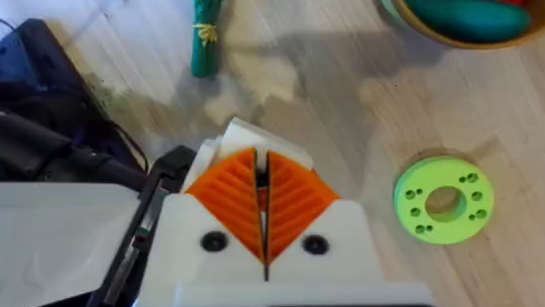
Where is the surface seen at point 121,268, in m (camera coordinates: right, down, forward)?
(-0.082, 0.062, 0.194)

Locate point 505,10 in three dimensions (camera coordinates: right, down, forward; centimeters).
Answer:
(15.2, -9.3, 23.9)

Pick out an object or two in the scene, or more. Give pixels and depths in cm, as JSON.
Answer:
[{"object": "bucket", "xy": [404, 13], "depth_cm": 24.3}]

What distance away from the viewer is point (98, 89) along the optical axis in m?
0.375

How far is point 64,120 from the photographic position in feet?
1.022

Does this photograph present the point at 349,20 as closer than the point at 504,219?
Yes

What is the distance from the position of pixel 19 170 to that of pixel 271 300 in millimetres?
170

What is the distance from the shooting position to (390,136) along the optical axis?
14.22 inches

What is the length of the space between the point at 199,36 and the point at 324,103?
0.443 feet

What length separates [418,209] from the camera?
362 millimetres

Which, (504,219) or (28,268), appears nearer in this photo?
(28,268)

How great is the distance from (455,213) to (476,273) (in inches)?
3.26

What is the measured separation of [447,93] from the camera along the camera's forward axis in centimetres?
34.6

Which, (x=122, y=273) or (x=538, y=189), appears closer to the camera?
(x=122, y=273)

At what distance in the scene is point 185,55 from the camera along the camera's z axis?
14.07 inches

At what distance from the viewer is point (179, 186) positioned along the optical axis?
0.616 ft

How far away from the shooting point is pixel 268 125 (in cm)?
36.9
